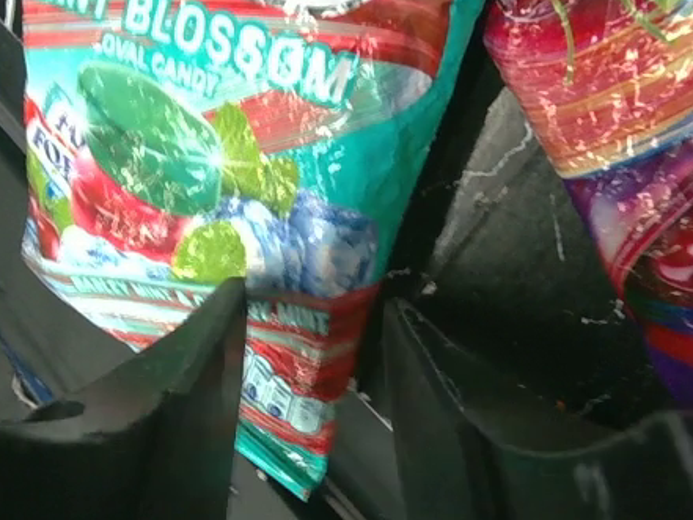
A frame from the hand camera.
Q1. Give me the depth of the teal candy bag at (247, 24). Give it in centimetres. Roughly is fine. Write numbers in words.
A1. Thirteen centimetres

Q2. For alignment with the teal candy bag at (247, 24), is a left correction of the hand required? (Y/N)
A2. Y

